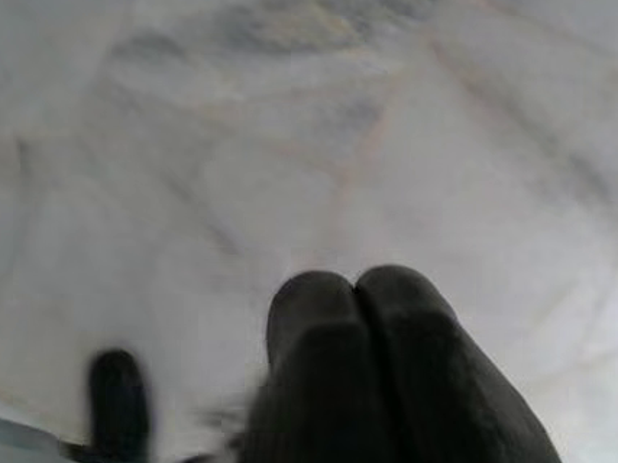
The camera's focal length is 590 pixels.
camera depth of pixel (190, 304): 63.8 cm
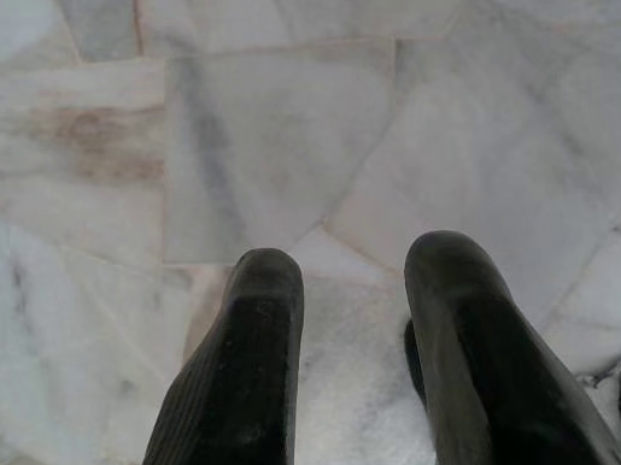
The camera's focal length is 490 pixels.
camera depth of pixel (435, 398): 7.7 cm
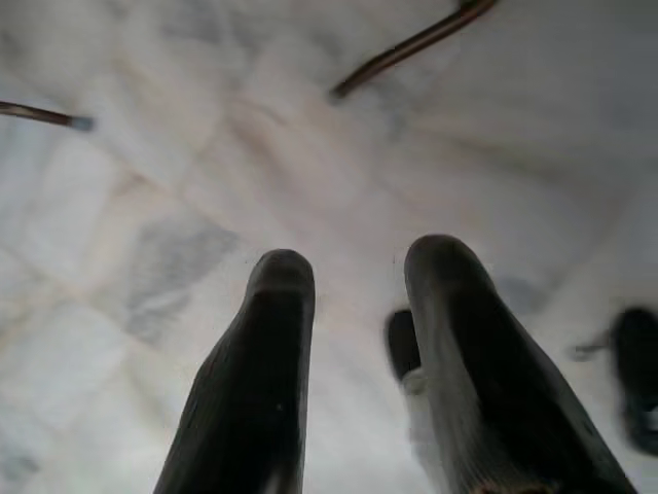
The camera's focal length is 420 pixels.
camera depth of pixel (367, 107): 65.0 cm
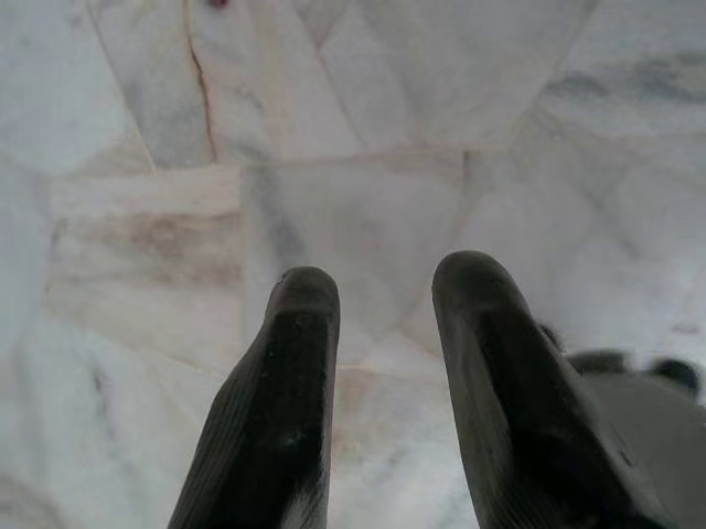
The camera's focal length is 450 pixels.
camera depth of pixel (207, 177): 69.6 cm
